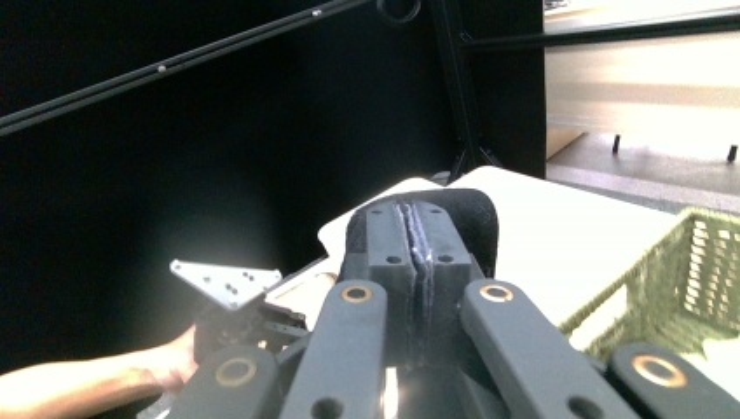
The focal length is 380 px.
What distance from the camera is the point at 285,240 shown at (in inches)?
58.76

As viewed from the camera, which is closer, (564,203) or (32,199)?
(564,203)

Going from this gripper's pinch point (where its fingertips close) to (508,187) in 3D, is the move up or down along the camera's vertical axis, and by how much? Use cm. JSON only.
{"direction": "up", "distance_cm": 4.7}

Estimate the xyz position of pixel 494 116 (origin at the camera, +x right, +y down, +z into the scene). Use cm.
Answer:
(51.7, -38.2, 154.6)

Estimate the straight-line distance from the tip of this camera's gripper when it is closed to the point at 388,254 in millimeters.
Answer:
28

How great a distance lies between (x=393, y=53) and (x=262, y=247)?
919mm

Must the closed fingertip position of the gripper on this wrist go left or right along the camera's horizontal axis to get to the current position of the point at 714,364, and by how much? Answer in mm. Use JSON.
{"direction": "right", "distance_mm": 269}

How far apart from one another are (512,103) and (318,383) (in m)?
1.561

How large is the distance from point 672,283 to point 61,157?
1360 mm

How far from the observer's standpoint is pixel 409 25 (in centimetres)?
150.6

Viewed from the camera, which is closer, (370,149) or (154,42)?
(154,42)

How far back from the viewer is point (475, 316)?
6.9cm

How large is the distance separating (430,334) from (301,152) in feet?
4.552

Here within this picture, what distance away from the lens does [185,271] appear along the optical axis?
339mm

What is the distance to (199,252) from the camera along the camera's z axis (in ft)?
4.379

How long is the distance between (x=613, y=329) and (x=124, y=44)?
4.234 feet

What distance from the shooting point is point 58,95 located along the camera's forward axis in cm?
101.6

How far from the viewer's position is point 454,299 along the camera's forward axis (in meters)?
0.082

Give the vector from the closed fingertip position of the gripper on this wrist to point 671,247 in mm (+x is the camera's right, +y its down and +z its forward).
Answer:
(251, 24, 210)

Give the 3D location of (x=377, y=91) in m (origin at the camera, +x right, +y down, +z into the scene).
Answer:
(0.038, -0.472, 1.517)

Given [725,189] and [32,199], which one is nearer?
[32,199]

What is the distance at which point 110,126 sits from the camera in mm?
1091

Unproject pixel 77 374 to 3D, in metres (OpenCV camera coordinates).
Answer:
(-0.328, 0.186, 0.424)

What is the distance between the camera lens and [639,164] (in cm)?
169.8

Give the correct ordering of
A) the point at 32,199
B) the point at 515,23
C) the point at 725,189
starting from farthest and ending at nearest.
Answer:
the point at 725,189 > the point at 515,23 > the point at 32,199

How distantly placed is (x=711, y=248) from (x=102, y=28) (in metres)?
1.348

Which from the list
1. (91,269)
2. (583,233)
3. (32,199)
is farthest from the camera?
(91,269)
